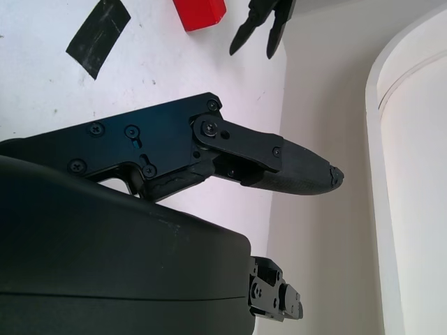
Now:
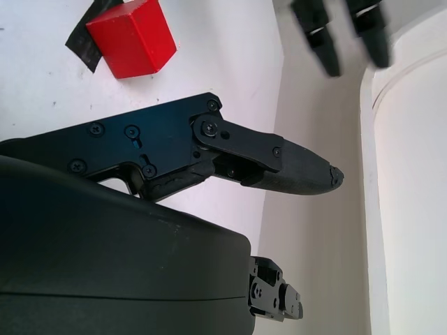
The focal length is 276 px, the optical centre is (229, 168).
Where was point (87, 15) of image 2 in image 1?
[88, 21]
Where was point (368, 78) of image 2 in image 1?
[373, 78]
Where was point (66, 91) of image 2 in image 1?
[66, 97]
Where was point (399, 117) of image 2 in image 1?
[406, 117]
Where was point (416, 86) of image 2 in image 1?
[423, 86]
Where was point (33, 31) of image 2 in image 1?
[33, 39]
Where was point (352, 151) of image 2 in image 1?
[358, 153]
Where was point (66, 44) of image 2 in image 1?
[67, 50]
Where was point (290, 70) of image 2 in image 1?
[294, 72]
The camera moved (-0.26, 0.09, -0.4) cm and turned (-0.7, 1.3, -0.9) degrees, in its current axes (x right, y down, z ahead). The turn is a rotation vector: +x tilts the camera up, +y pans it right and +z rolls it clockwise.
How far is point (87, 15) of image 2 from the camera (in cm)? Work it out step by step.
In image 1: (88, 21)
Lens distortion: small
Without the rotation = (88, 21) rotated by (0.7, -1.3, 0.9) degrees = (81, 13)
Parallax in x = 81 - 87 = -6 px, too small to triangulate
Estimated depth ≈ 21.9 cm
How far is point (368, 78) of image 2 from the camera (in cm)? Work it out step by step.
In image 1: (373, 78)
Lens distortion: small
Without the rotation = (373, 78) rotated by (0.7, -1.3, 0.9) degrees = (367, 78)
Parallax in x = 367 - 368 = -1 px, too small to triangulate
Estimated depth ≈ 65.7 cm
